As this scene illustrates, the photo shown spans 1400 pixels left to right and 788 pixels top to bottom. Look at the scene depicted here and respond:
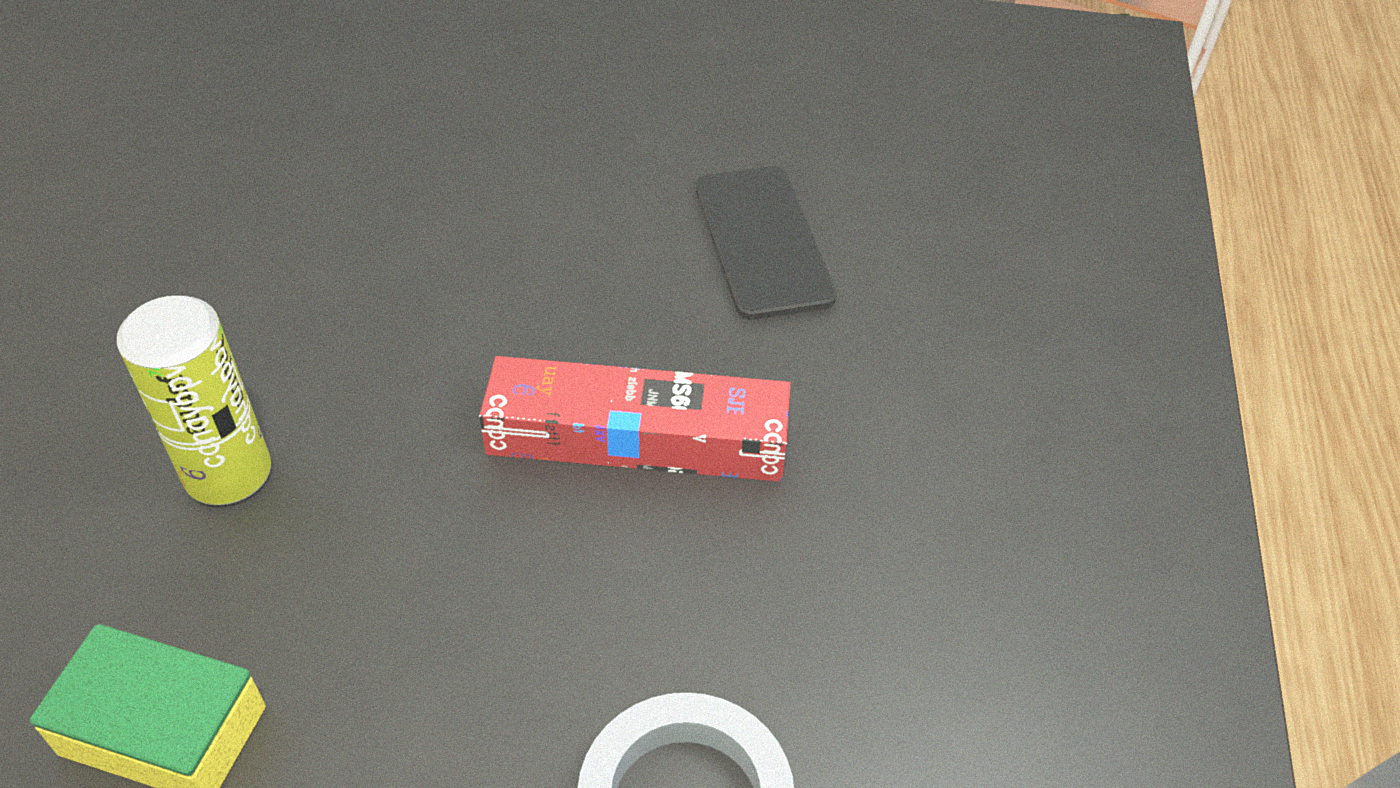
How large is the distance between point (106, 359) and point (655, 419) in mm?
376

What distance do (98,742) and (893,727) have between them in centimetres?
40.9

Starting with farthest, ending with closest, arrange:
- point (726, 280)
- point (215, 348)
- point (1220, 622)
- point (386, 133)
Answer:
point (386, 133)
point (726, 280)
point (1220, 622)
point (215, 348)

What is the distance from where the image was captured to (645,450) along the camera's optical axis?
2.609ft

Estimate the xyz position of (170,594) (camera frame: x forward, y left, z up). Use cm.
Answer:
(74.4, 30.5, -11.6)

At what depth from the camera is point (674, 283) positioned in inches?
36.13

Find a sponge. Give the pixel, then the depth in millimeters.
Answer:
(149, 711), 654 millimeters

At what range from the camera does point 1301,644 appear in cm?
146.8

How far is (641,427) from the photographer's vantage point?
2.566 feet

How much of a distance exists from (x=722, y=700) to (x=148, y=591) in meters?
0.339

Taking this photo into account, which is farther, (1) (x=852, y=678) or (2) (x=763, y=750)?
(1) (x=852, y=678)

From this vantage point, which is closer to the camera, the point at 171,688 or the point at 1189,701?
the point at 171,688

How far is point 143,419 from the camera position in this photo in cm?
82.6

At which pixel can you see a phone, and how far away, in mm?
(764, 243), 935 mm

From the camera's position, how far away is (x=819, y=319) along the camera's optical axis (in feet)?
2.948

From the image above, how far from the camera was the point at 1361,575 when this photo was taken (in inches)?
60.23

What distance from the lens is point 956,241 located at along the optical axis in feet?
3.127

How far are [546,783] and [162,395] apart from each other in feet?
0.966

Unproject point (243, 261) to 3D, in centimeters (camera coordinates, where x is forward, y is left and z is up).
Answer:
(92.1, 32.5, 9.4)
